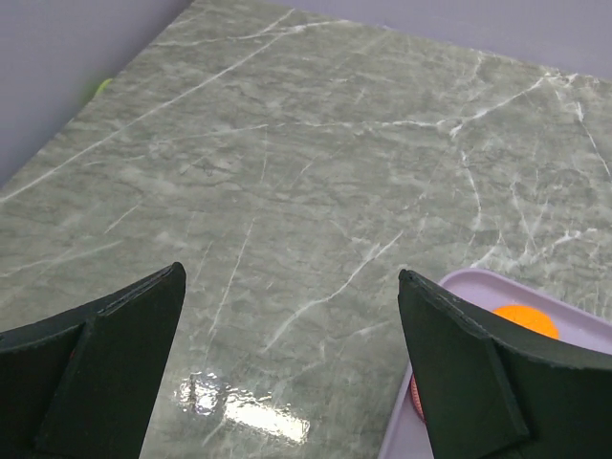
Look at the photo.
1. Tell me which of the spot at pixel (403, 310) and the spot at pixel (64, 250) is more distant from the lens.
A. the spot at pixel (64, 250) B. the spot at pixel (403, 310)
A
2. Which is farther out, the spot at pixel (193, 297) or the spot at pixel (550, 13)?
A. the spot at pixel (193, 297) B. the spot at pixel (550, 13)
B
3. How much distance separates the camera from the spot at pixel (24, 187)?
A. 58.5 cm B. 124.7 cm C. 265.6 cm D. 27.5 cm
D
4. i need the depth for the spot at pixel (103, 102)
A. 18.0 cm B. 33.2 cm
B
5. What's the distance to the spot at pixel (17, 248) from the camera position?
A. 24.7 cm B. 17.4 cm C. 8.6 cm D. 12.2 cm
A
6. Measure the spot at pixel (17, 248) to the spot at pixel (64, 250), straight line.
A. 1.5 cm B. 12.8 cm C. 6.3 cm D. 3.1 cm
D
